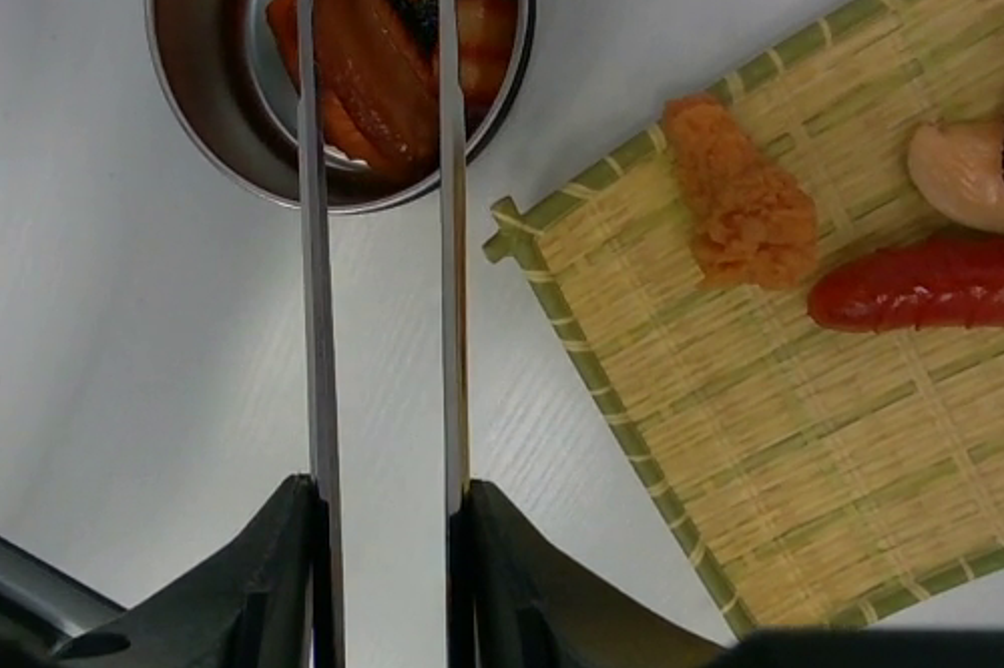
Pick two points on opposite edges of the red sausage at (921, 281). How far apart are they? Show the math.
Physical span ≈ 2.7 cm
Edges: (921, 243), (923, 326)
Span in the image = sqrt((923 - 921)^2 + (326 - 243)^2) = 83 px
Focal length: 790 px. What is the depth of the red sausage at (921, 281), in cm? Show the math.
Depth = focal length * physical span / span in the image = 790 * 2.7 / 83 = 25.7 cm
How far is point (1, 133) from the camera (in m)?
0.33
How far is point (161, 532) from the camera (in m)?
0.38
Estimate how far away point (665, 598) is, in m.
0.34
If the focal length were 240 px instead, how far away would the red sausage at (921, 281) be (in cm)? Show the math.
Depth = focal length * physical span / span in the image = 240 * 2.7 / 83 = 7.8 cm
